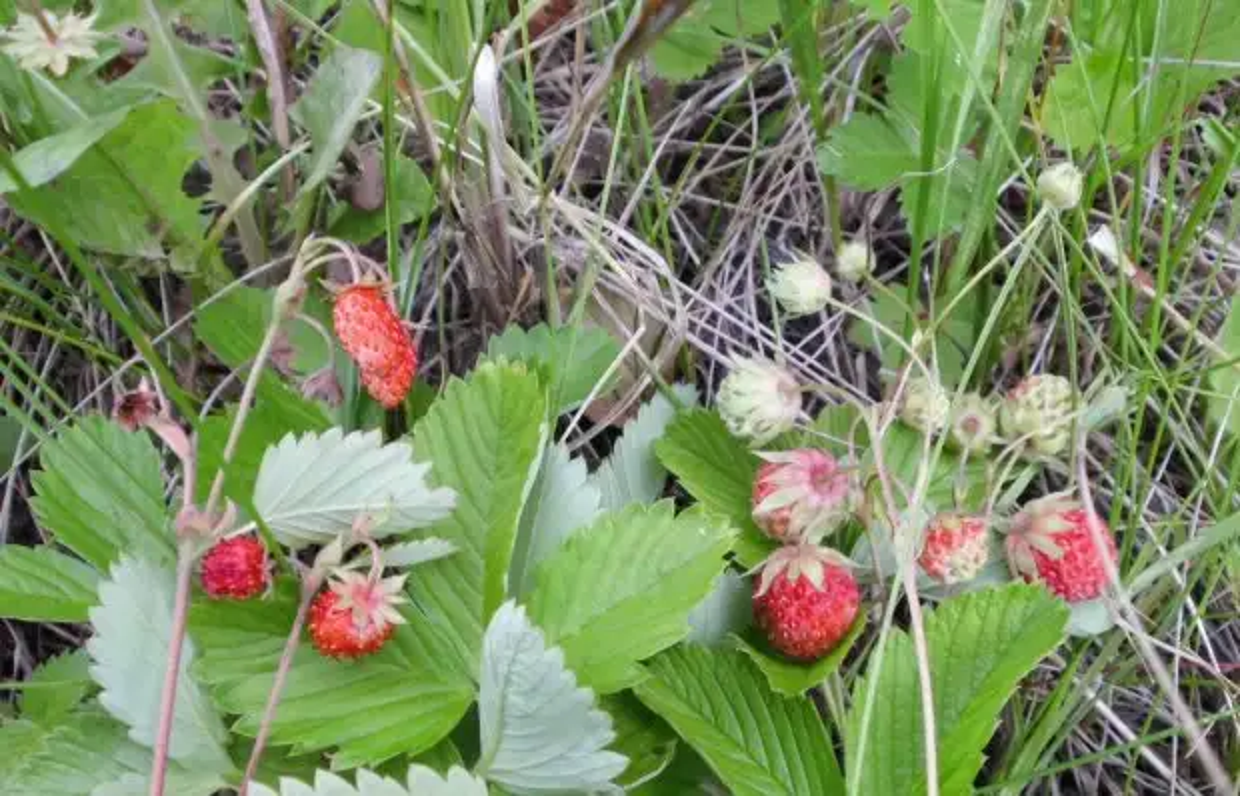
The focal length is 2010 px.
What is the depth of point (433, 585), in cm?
26.4
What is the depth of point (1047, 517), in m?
0.274
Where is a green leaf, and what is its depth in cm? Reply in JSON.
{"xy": [485, 487], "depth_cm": 26.5}
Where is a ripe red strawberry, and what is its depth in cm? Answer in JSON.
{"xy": [377, 343], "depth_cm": 27.4}
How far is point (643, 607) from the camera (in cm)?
25.9
